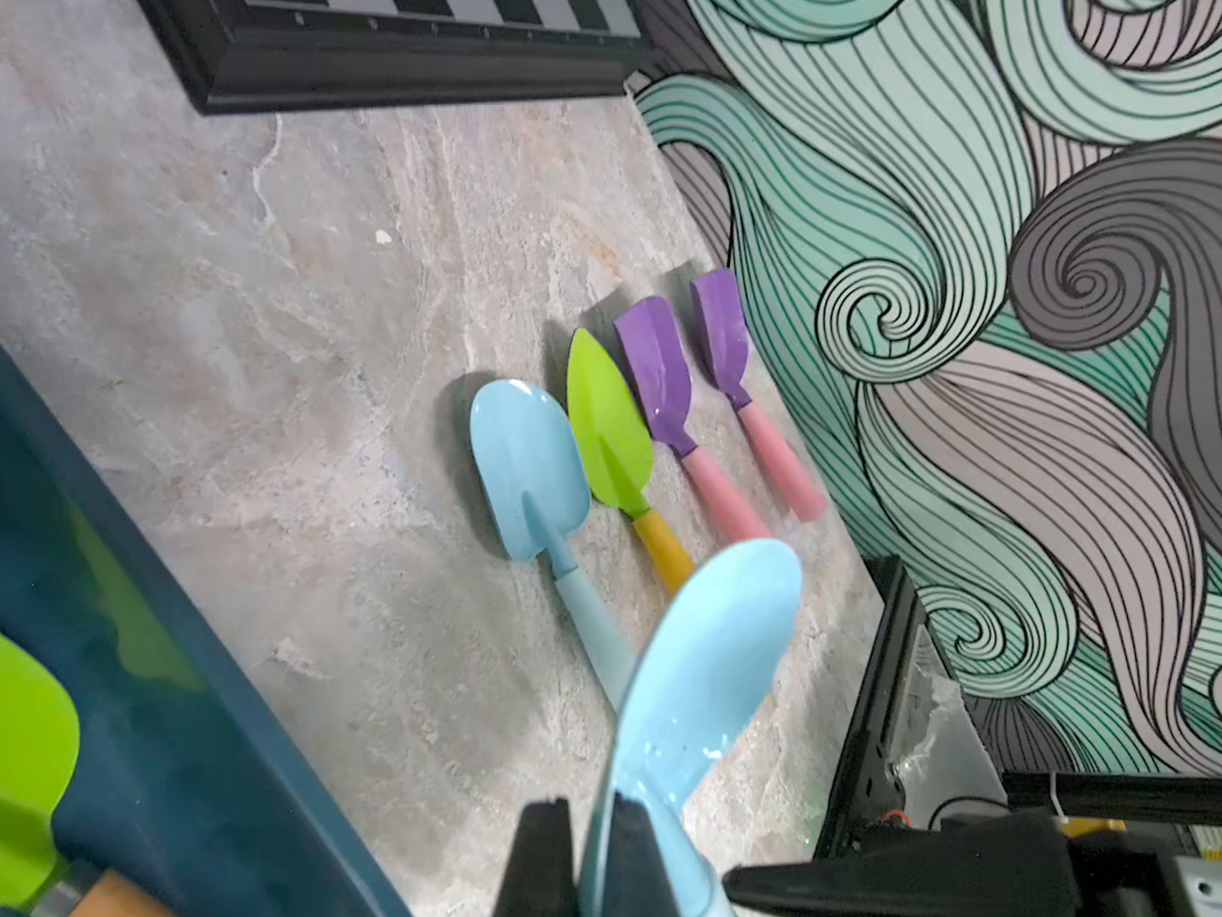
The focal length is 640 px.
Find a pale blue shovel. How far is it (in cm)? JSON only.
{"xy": [524, 446], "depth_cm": 33.0}
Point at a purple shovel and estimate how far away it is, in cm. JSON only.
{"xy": [713, 288], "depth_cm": 48.7}
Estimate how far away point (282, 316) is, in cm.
27.0
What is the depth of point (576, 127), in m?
0.463
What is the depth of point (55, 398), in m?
0.208
